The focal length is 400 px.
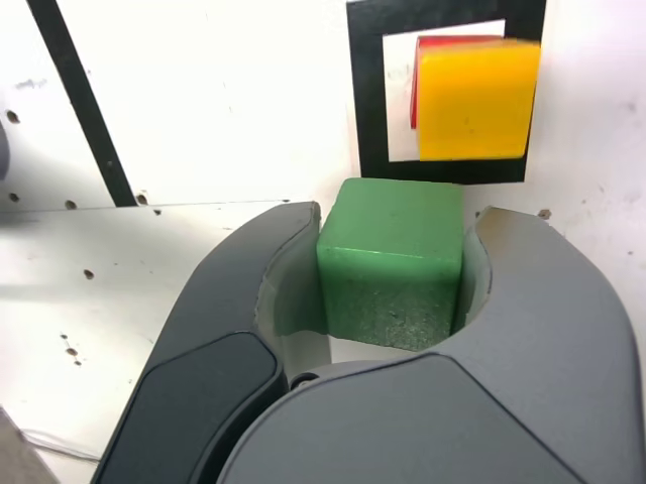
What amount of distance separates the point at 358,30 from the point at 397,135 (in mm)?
61

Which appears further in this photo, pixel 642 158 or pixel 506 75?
pixel 642 158

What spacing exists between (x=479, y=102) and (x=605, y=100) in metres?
0.11

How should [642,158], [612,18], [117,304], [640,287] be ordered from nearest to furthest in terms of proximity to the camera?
[612,18] < [642,158] < [640,287] < [117,304]

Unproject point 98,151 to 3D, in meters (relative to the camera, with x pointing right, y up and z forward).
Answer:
(-0.157, 0.065, 0.278)

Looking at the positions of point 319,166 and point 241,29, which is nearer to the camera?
point 241,29

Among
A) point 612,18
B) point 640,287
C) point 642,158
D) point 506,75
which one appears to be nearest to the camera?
point 506,75

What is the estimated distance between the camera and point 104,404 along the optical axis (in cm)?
43.9

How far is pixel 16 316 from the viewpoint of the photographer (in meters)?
0.39

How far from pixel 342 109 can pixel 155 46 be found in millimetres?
118

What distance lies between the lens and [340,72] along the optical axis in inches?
8.79

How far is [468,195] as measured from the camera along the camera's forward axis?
24.6 cm

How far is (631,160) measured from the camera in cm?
21.9

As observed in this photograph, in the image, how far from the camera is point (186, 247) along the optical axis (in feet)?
1.01

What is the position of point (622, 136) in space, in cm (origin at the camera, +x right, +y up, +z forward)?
(16.5, 5.8, 21.3)

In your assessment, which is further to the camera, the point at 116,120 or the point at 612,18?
the point at 116,120

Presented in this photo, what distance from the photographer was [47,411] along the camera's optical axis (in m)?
0.47

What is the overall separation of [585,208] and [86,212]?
0.35 m

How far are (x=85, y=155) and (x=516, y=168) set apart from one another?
0.952ft

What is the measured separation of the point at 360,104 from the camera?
0.23m

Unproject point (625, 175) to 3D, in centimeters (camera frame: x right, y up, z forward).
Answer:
(17.4, 3.8, 22.3)

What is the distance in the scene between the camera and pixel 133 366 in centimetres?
39.4

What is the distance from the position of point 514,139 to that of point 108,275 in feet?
1.07
